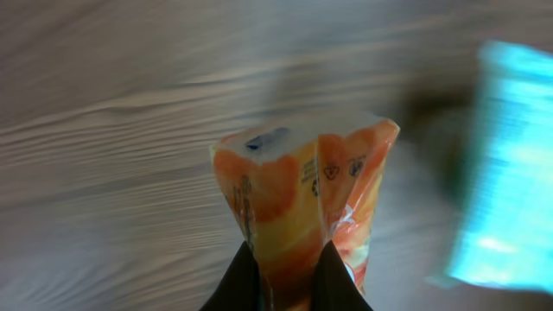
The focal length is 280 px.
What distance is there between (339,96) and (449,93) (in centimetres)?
8.5

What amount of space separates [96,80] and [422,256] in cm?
33.6

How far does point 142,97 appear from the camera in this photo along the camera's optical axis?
237 millimetres

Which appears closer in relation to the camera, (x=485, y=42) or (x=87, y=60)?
(x=485, y=42)

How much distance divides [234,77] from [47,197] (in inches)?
9.07

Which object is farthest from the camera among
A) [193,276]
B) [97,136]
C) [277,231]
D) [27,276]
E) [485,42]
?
[27,276]

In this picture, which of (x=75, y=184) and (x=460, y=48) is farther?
(x=75, y=184)

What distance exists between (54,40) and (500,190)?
0.326m

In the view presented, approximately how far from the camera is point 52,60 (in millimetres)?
233

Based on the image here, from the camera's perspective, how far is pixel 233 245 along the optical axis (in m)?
0.282

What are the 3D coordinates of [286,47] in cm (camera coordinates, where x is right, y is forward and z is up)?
(0.7, 21.5, 8.4)

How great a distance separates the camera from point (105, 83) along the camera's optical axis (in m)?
0.236

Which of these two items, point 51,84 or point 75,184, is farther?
point 75,184

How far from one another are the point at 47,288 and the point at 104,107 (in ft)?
0.796

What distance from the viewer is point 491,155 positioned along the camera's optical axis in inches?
5.17

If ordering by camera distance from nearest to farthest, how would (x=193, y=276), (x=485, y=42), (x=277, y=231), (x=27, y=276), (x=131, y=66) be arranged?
(x=277, y=231) < (x=485, y=42) < (x=131, y=66) < (x=193, y=276) < (x=27, y=276)

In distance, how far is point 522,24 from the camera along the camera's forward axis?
0.197 m

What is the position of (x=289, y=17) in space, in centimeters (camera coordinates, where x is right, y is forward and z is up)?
(0.9, 20.8, 10.3)

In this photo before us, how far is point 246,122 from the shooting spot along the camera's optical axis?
0.238 meters

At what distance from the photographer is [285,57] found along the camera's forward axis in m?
0.217

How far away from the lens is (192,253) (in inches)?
11.40

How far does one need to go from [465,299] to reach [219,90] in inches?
12.41

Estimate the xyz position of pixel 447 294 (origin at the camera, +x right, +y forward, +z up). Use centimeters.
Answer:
(17.2, 28.1, -14.0)
